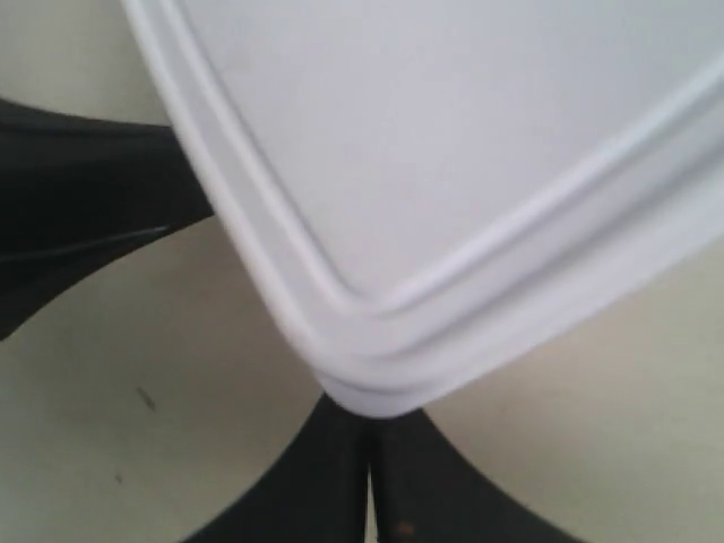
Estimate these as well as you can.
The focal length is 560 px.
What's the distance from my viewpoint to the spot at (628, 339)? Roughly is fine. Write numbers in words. one hundred thirty millimetres
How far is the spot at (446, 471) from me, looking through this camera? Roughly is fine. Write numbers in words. seventy-six millimetres
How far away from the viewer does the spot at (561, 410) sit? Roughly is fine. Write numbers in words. one hundred thirty-six millimetres
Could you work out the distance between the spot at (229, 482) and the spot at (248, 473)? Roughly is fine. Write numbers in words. ten millimetres
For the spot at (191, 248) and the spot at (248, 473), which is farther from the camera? the spot at (191, 248)
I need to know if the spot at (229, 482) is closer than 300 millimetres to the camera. yes
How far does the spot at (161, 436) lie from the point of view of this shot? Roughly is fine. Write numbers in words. two hundred fifteen millimetres
